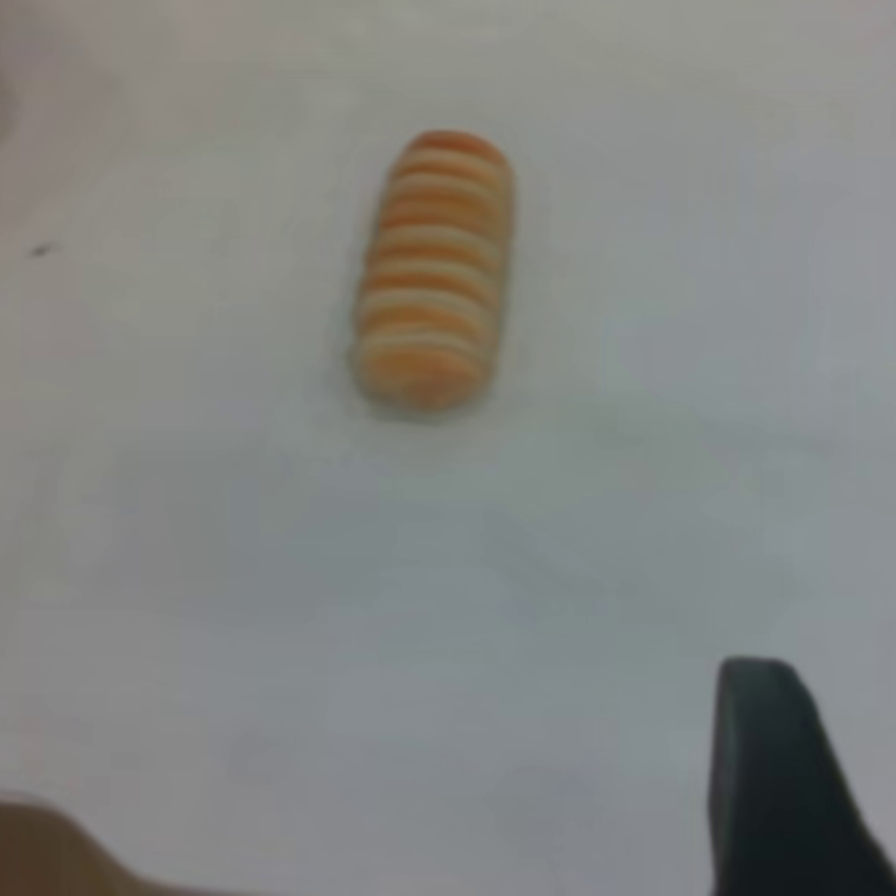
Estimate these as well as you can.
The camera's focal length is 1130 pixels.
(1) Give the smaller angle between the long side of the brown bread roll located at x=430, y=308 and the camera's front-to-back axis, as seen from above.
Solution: 5°
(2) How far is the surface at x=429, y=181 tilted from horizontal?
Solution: 10°
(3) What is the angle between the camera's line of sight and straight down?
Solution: 31°
